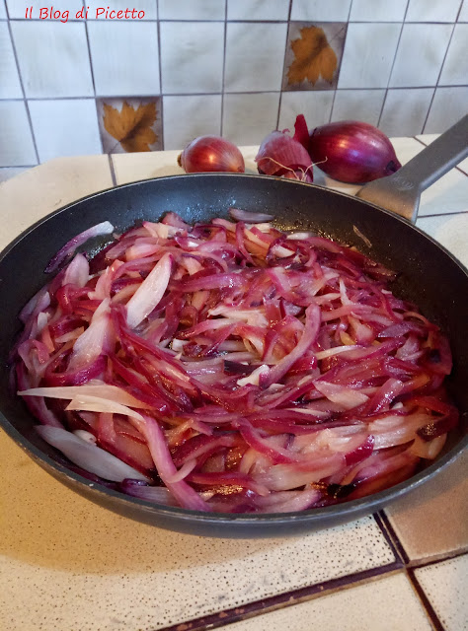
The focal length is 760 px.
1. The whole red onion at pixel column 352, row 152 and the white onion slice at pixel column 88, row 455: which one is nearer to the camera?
the white onion slice
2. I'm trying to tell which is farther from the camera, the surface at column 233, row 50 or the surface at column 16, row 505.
the surface at column 233, row 50
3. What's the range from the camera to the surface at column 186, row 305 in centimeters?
~50.1 centimeters
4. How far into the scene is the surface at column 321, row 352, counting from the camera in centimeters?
~46.5 centimeters
